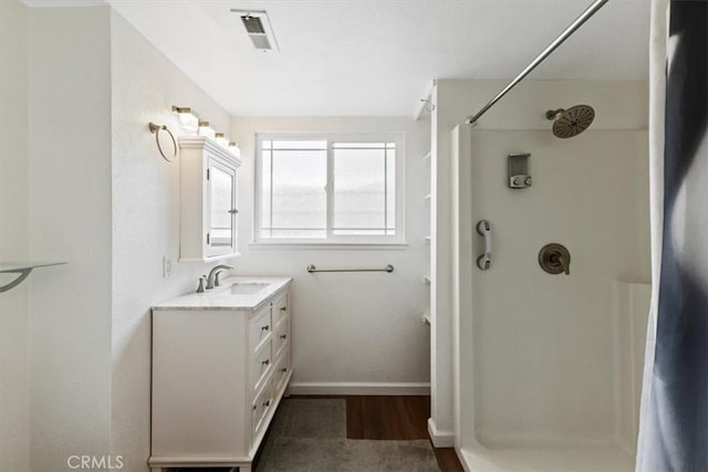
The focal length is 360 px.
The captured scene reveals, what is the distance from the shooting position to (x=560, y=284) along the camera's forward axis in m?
2.27

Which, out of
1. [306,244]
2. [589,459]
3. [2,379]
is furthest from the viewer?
[306,244]

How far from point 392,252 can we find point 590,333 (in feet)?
4.79

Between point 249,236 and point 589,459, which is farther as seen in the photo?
point 249,236

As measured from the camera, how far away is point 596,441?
7.35 ft

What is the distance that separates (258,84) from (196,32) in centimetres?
62

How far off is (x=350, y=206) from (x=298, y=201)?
0.45m

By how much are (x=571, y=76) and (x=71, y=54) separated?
105 inches

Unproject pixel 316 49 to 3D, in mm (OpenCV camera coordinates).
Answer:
(-195, -984, 1890)

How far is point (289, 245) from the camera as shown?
298 cm

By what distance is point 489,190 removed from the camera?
226 centimetres

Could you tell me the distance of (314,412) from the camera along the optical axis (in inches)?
104

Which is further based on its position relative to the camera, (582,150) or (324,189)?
(324,189)

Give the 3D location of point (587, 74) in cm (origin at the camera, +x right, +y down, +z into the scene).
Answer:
(144, -99, 221)

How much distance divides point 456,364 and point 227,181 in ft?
6.36

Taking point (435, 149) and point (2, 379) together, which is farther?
point (435, 149)

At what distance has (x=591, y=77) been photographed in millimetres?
2256

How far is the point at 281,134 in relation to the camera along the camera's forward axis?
3066 mm

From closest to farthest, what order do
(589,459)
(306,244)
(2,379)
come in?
(2,379) → (589,459) → (306,244)

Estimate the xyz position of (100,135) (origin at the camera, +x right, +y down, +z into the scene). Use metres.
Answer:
(-1.09, -0.43, 1.55)

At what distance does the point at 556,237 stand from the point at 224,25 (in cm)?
222

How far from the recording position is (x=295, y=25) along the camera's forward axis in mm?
1683

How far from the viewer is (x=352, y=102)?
267 centimetres
